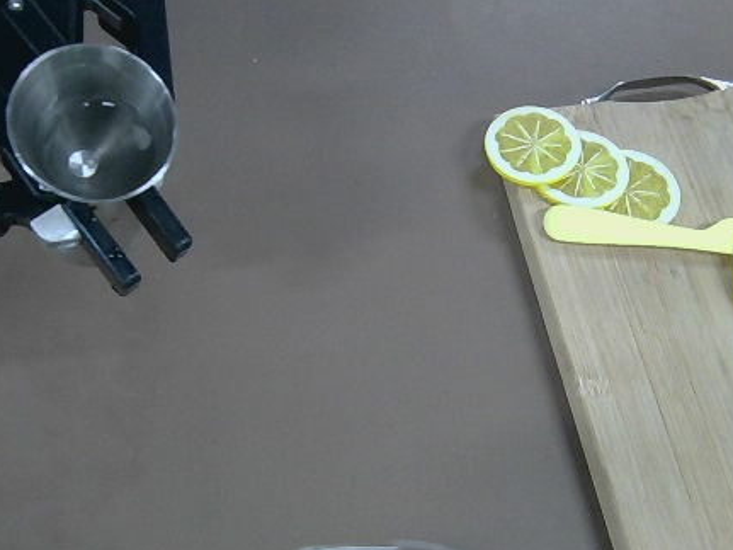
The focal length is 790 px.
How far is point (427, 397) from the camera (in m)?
0.441
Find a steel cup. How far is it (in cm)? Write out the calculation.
Position in the image: (92, 118)
Edge pixels: (5, 123), (176, 123)
Apparent span = 176 - 5 = 171 px
Physical span ≈ 5.0 cm
Distance from the camera = focal length · physical span / apparent span = 790 · 5.0 / 171 = 23.1 cm
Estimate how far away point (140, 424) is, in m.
0.428
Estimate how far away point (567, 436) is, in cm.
43.6
